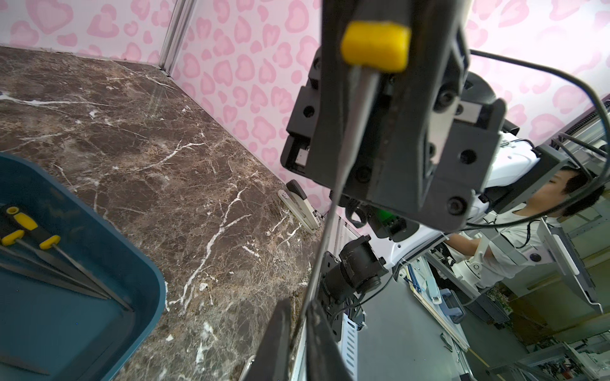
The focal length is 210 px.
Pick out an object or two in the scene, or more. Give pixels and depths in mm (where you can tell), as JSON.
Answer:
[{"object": "yellow collar", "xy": [375, 45]}, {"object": "box", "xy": [145, 280], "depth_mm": 242}, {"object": "stapler", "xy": [300, 208], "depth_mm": 607}]

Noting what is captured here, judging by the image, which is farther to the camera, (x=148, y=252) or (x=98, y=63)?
(x=98, y=63)

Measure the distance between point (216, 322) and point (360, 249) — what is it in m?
0.274

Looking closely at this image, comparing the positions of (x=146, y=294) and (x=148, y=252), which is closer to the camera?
(x=146, y=294)

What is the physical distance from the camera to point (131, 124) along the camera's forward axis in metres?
0.442

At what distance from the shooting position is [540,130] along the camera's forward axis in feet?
1.787

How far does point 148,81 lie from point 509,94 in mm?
941

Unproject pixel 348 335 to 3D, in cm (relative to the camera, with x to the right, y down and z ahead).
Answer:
(10.3, 27.8, 43.4)

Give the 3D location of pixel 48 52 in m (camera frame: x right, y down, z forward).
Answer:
(-0.506, -0.260, 0.431)

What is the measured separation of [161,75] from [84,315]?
25.23 inches

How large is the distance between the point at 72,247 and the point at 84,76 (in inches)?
15.55

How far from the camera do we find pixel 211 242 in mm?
382

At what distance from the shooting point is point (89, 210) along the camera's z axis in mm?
236

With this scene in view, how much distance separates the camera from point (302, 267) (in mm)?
487

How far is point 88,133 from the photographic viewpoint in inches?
14.53

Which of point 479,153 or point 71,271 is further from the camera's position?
point 71,271

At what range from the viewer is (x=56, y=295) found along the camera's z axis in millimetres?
223

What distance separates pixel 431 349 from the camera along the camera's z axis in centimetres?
58.0
